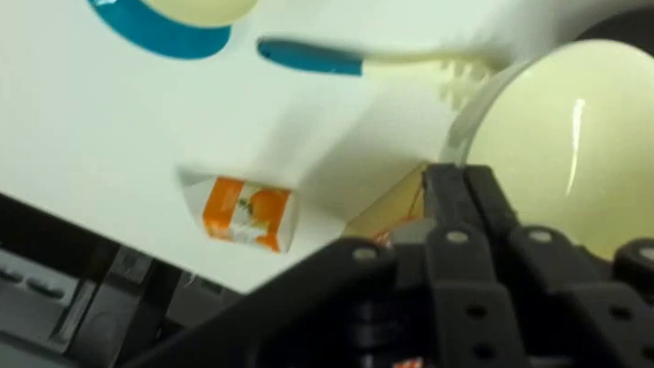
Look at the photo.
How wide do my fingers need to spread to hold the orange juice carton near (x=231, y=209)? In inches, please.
2.1 inches
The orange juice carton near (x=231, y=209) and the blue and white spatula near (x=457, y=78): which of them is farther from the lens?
the orange juice carton
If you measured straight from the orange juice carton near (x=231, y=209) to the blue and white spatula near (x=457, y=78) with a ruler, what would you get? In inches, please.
10.3 inches
